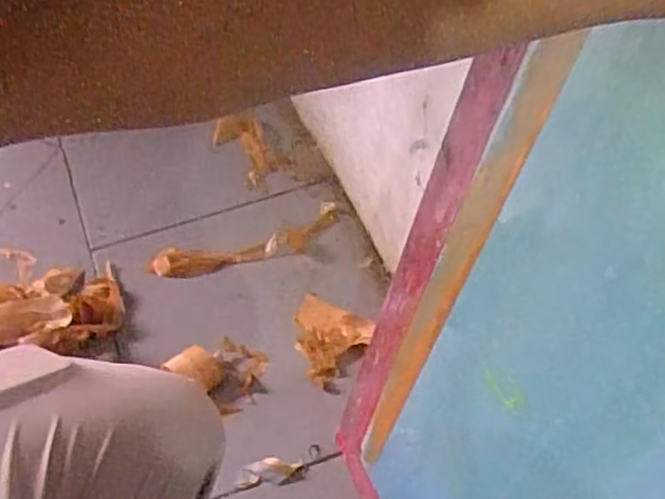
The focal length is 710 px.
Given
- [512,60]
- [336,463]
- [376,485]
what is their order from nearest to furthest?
1. [512,60]
2. [376,485]
3. [336,463]

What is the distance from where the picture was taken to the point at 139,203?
39.26 inches

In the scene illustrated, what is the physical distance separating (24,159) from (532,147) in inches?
31.11

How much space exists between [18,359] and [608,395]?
0.41 meters

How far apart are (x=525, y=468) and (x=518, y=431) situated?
23 mm

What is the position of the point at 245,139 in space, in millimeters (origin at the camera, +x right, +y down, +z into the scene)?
(-131, -163, 1066)

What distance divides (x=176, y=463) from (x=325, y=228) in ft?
1.68

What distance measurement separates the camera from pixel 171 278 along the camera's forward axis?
90.9 centimetres

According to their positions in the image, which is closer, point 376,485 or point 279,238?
point 376,485

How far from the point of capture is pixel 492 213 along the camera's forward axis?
45.9 cm

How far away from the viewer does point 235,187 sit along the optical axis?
1013 millimetres

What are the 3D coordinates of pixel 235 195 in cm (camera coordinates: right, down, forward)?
(-13.9, -7.6, 100.3)

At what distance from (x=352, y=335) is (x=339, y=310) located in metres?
0.06

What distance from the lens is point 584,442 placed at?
391 millimetres

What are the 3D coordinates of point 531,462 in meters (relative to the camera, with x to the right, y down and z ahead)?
(0.121, 0.131, 0.437)

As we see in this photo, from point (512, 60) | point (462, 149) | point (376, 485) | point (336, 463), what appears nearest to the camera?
point (512, 60)

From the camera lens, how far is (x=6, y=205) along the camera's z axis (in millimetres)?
967

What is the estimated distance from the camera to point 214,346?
837 millimetres

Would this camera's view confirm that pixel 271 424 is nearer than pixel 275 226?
Yes

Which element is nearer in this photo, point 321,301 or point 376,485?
point 376,485

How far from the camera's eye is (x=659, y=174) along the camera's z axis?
33.3 cm

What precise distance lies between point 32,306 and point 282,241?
0.33 metres

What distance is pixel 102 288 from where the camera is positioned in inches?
34.51
